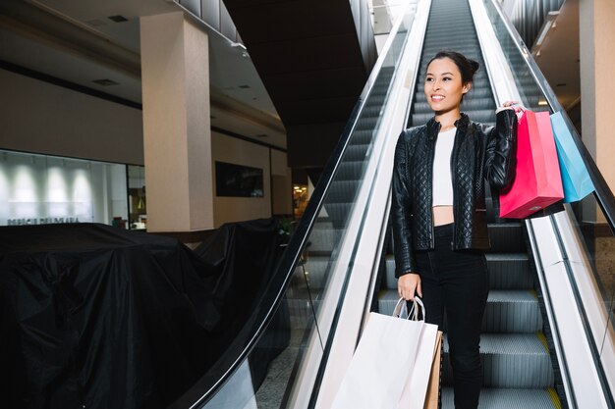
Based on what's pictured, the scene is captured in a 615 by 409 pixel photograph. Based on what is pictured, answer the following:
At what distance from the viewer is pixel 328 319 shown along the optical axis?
263 centimetres

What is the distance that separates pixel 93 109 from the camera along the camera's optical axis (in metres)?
10.5

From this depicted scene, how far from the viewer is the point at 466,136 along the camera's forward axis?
200 centimetres

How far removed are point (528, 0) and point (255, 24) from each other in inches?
260

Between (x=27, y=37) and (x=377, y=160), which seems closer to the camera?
(x=377, y=160)

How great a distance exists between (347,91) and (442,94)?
7.71 metres

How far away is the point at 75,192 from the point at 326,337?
9.15 m

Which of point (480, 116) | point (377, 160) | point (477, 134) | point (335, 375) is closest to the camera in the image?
point (477, 134)

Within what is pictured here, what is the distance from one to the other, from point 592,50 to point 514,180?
5669mm

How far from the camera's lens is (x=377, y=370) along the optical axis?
1.68 metres

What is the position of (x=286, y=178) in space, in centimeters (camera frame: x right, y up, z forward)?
(-97, 117, 2242)

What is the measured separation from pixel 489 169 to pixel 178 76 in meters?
6.23

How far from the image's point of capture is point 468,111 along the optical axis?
6000 mm

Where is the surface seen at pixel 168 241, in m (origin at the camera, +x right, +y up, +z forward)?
(-1.24, -0.33, 4.36)

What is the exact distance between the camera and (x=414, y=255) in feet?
6.81

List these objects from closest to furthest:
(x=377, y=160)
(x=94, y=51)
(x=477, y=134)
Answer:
(x=477, y=134) → (x=377, y=160) → (x=94, y=51)

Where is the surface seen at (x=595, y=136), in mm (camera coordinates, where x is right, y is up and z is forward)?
(3701, 870, 6262)

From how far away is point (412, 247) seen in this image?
206 cm

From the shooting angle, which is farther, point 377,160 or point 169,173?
point 169,173

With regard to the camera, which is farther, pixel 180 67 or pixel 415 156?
pixel 180 67

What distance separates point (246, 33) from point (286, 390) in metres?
6.46

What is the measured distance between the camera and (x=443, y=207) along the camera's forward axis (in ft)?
6.70

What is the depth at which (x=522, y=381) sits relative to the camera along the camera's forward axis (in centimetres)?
273
